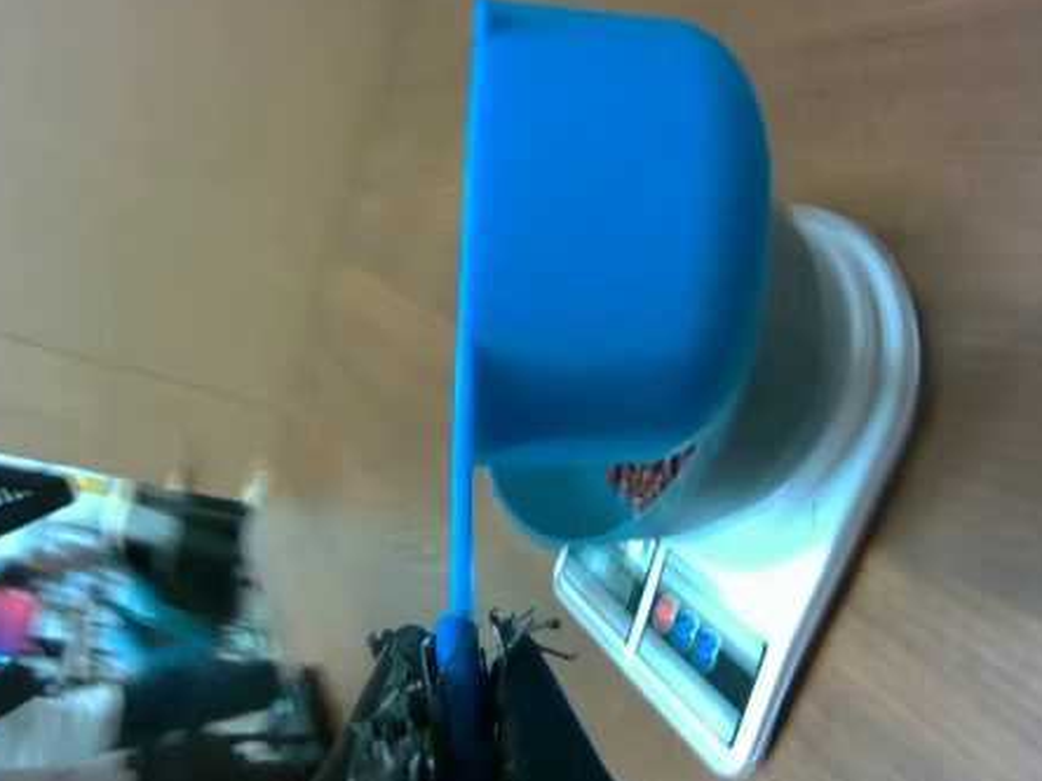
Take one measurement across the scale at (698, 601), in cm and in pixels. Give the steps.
Physical size ≈ 20.8 cm
Edges: (641, 688), (902, 279)
Apparent size = √((902 − 641)² + (688 − 279)²) = 485 px
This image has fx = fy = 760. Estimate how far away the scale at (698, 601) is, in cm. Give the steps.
Distance = focal length × physical size / apparent size = 760 × 20.8 / 485 = 32.6 cm
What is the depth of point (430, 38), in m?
0.937
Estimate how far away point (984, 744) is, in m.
0.239
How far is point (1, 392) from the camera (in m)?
0.967
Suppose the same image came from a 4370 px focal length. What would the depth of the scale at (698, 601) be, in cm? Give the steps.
Distance = focal length × physical size / apparent size = 4370 × 20.8 / 485 = 187.4 cm
